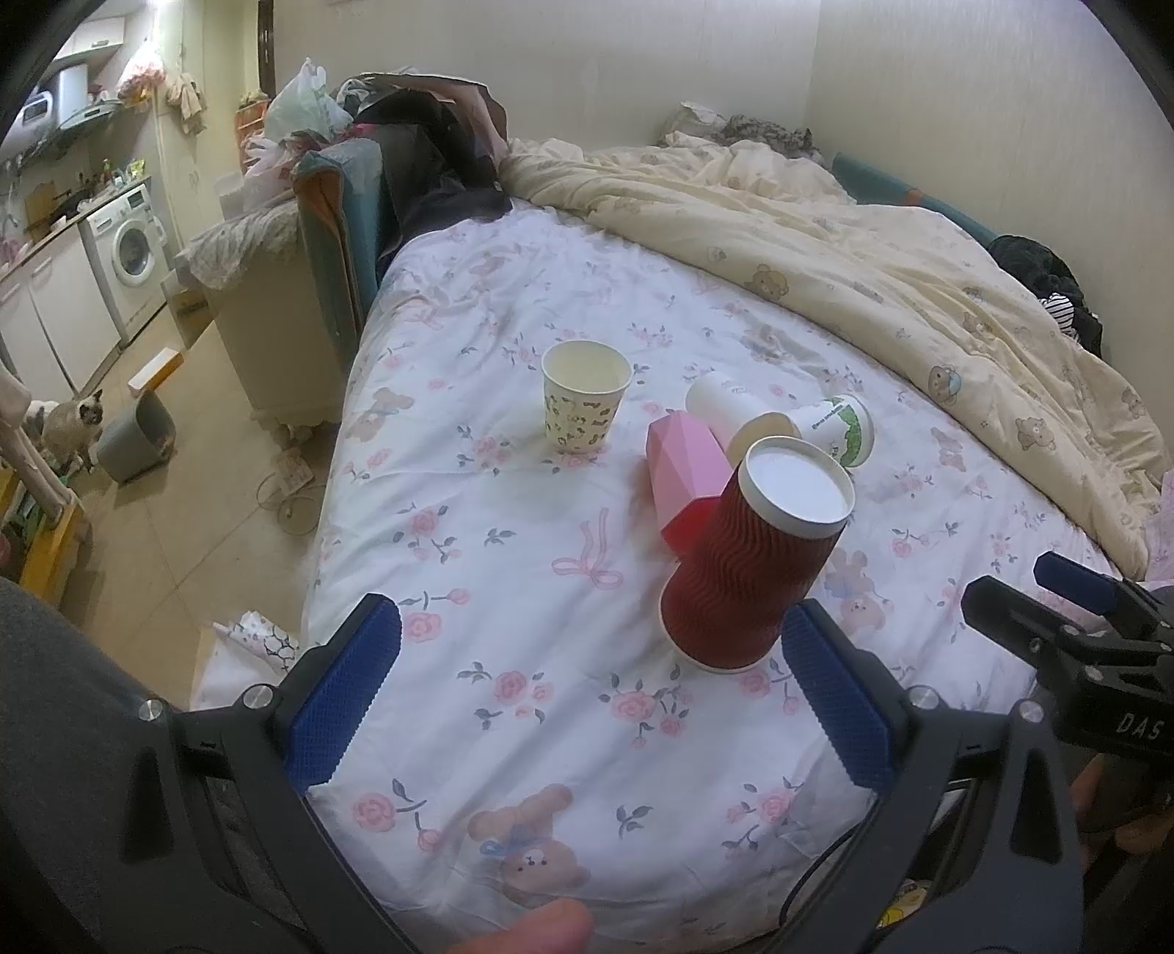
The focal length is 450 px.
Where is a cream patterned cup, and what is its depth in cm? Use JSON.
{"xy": [585, 395], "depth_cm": 31.8}
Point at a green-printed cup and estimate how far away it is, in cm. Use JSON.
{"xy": [841, 430], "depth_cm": 34.2}
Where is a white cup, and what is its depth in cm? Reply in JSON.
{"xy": [734, 419], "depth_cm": 33.3}
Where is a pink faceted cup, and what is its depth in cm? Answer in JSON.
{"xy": [683, 470], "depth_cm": 29.8}
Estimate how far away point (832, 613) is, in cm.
27.7
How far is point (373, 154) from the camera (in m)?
0.456
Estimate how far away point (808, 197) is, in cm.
98.9
